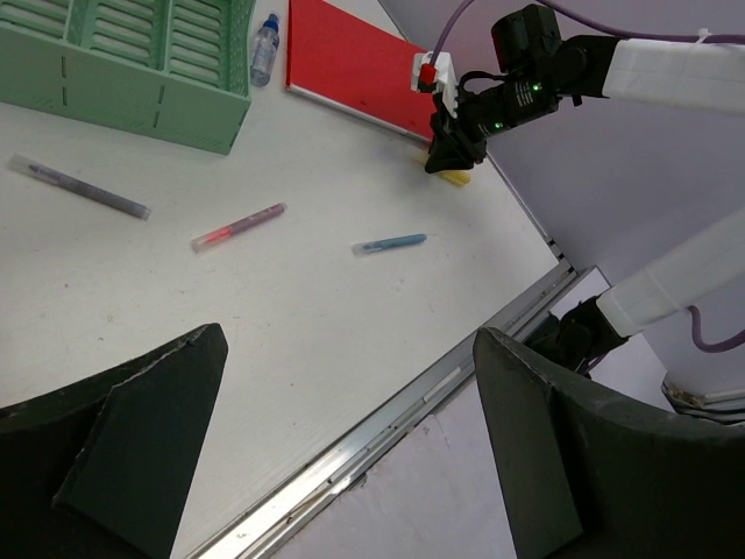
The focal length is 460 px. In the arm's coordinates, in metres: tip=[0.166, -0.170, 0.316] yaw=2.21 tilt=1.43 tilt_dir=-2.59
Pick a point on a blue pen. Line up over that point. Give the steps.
Blue pen: at (370, 247)
Where the gripper would land: (172, 460)
Gap right in the image ≈ 0.182 m
Gap up in the image ≈ 0.266 m
Image right, in the arm's axes = (cos(yaw), sin(yaw)) = (cos(2.21), sin(2.21)) = (-0.597, 0.803)
Image up, in the arm's axes = (-sin(yaw), cos(yaw)) = (-0.803, -0.597)
Move = gap right * image right + gap up * image up = 0.182 * (-0.597, 0.803) + 0.266 * (-0.803, -0.597) = (-0.322, -0.013) m
Goal = tip + move = (0.166, -0.170) + (-0.322, -0.013) = (-0.156, -0.183) m
Length of the move = sqrt((-0.322)^2 + (-0.013)^2) = 0.322 m
Lined up before moving (within 0.02 m)? 0.322 >= 0.02, so no
